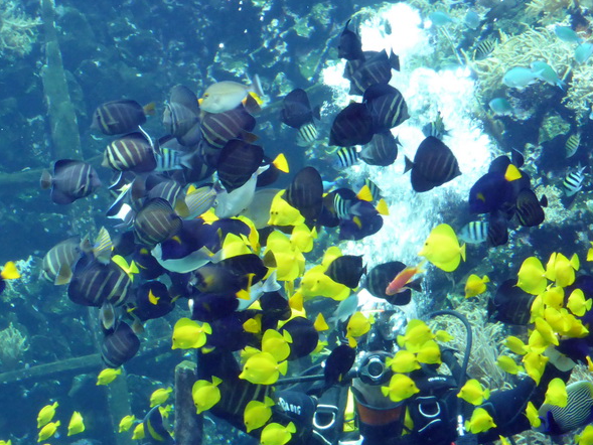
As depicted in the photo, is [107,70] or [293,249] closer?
[293,249]

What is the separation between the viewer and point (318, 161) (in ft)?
31.0

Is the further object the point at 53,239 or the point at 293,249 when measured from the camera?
the point at 53,239

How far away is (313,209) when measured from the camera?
3.74 m

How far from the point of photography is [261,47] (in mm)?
10598

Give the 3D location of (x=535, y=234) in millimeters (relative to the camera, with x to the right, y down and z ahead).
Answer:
(2476, 127, 5942)

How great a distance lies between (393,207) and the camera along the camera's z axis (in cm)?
765

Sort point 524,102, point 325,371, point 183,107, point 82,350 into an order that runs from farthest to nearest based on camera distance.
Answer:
point 82,350, point 524,102, point 183,107, point 325,371

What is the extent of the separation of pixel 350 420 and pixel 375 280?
929mm

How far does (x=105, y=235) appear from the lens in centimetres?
416

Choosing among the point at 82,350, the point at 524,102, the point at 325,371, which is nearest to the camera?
the point at 325,371

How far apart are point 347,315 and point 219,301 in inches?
72.3

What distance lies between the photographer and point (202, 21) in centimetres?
1079

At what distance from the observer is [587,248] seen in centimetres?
581

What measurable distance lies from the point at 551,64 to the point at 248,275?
5922 mm

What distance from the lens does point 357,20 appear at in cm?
962

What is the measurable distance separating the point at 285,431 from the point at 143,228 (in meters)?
1.38

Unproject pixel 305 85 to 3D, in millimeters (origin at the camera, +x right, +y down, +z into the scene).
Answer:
(165, -2290, 10092)

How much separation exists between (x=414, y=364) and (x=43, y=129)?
8.71 meters

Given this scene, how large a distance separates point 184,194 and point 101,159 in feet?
16.3

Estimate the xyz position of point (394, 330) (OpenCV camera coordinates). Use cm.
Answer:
(101, 113, 591)

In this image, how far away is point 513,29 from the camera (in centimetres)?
912

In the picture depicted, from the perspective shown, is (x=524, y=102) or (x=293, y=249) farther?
(x=524, y=102)
